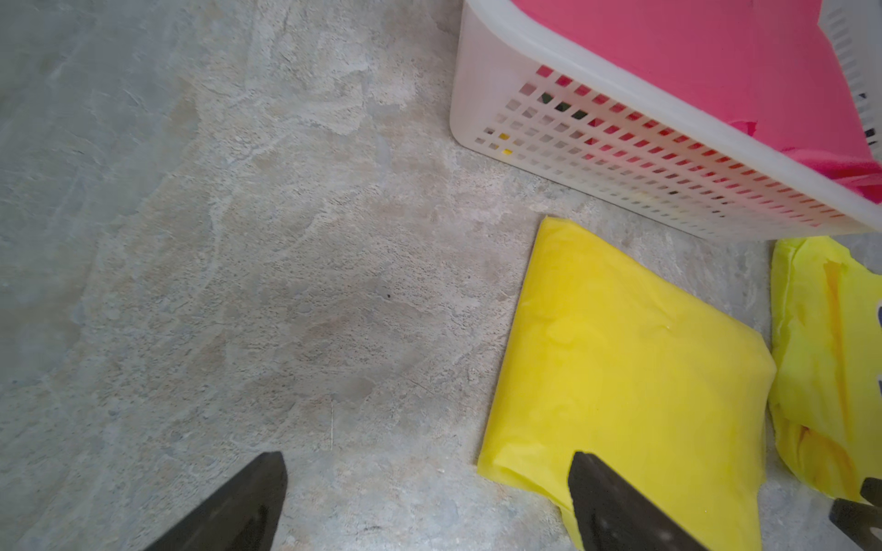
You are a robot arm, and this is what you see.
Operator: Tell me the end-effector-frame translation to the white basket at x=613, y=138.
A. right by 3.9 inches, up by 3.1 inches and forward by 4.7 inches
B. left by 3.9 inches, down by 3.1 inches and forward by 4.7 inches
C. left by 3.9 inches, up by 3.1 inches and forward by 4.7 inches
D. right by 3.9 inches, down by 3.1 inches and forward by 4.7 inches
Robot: A
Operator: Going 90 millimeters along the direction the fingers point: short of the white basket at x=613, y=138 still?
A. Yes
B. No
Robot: A
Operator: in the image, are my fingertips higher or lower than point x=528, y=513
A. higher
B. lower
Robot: A
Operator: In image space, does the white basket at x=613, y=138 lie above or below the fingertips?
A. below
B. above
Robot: B
